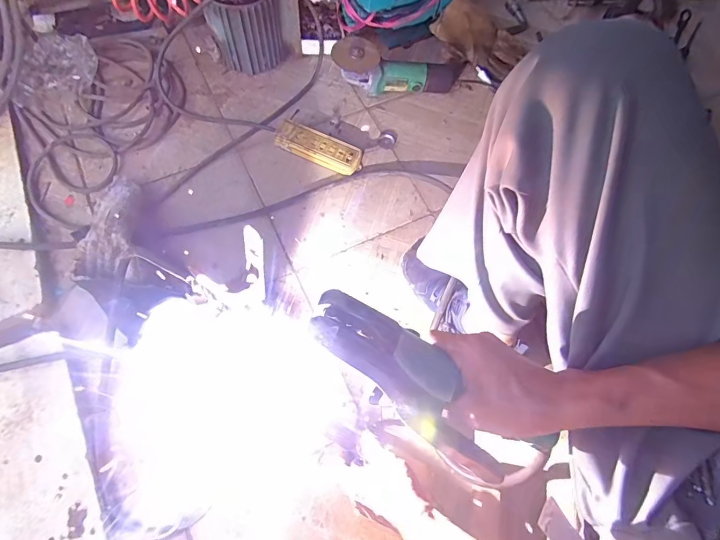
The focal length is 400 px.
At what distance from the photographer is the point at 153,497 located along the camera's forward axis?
0.59 metres

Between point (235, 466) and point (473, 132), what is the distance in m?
0.80

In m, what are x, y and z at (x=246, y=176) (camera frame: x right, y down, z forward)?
(-0.226, -0.186, 0.794)

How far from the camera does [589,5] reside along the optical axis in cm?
105.3

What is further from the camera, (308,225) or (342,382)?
(308,225)

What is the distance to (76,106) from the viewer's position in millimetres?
824

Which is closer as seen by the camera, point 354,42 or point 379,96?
point 354,42

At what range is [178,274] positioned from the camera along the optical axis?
684 mm

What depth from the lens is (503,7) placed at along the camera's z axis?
104.8 centimetres

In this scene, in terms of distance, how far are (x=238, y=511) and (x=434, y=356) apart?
457mm

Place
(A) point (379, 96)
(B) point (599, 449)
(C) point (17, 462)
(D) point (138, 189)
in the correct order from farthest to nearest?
(A) point (379, 96), (D) point (138, 189), (C) point (17, 462), (B) point (599, 449)

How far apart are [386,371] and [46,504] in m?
0.59

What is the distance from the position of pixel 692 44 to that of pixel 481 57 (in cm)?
61.4

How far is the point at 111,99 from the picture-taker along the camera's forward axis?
33.25 inches

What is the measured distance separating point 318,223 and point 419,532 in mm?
534

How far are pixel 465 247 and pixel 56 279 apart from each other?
26.94 inches

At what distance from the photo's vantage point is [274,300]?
705mm

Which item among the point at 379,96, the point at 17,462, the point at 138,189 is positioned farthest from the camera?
the point at 379,96

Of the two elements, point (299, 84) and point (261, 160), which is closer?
point (261, 160)

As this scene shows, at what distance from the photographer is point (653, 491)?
0.29 meters

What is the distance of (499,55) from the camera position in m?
0.93

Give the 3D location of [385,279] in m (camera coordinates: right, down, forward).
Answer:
(0.048, 0.018, 0.735)

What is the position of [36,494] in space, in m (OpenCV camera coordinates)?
(-0.461, 0.321, 0.569)
